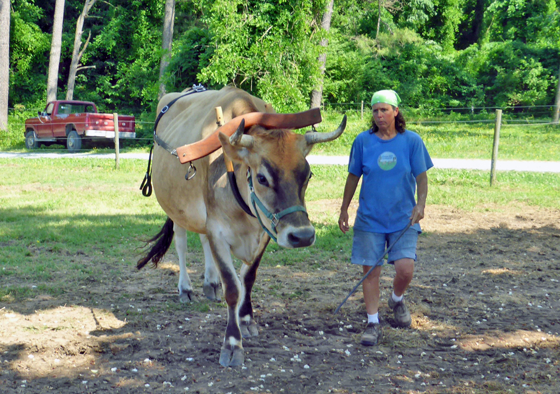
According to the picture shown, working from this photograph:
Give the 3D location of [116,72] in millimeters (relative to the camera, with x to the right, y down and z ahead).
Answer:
(-9073, -6896, 34166)

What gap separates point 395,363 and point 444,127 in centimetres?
2289

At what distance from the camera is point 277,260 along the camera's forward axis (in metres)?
7.12

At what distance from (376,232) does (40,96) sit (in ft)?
104

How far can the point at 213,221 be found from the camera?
4486mm

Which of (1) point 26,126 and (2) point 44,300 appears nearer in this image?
(2) point 44,300

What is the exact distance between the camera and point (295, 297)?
5.79m

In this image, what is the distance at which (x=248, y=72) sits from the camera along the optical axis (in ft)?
62.2

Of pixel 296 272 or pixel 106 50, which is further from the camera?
pixel 106 50

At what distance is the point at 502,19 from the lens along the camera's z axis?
35781 mm

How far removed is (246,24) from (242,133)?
1596cm

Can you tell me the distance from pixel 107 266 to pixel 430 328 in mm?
3657

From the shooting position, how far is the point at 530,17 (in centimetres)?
3385

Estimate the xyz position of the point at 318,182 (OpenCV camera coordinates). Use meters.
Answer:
(0.85, -0.32, 13.36)

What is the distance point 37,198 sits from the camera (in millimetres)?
11178

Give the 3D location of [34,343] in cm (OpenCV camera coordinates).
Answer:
(-180, 108, 451)

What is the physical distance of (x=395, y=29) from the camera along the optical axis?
30268 millimetres

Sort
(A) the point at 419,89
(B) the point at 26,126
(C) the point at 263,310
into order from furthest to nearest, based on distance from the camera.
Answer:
(A) the point at 419,89 > (B) the point at 26,126 > (C) the point at 263,310

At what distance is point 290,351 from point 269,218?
3.88 feet

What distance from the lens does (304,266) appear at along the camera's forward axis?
691 cm

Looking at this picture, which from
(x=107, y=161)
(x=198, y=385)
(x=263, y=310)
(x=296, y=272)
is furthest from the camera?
(x=107, y=161)

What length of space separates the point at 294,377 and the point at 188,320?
1451mm

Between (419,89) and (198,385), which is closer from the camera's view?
(198,385)
